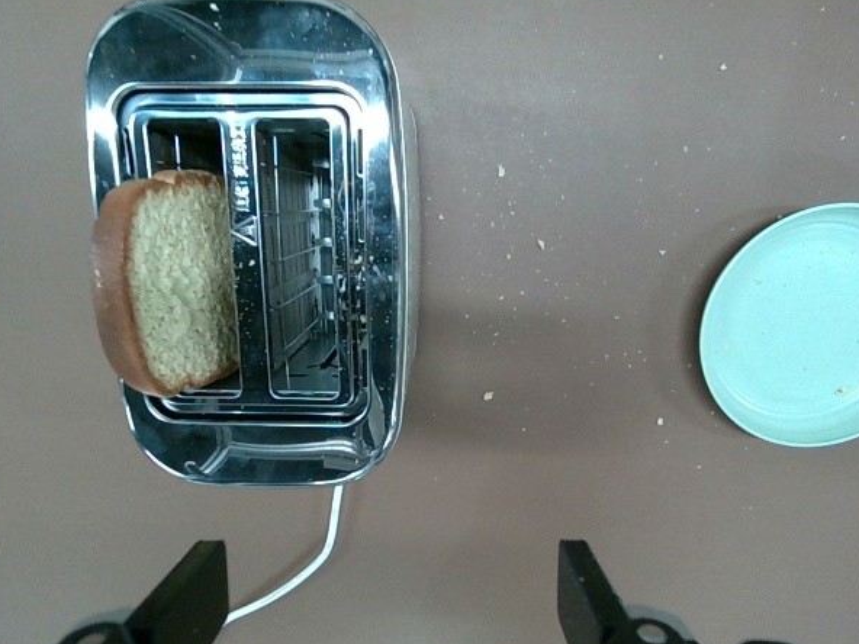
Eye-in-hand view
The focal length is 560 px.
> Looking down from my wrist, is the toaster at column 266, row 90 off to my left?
Yep
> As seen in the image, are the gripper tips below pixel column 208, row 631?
Nope.
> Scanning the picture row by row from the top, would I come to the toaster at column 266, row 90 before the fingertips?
Yep.
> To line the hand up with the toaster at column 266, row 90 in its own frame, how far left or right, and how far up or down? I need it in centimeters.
Move the gripper 6.5 cm left and 16.7 cm up.
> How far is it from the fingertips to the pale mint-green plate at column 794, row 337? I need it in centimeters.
43.6 cm.
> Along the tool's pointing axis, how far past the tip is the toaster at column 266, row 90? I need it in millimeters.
About 106 mm along the axis.
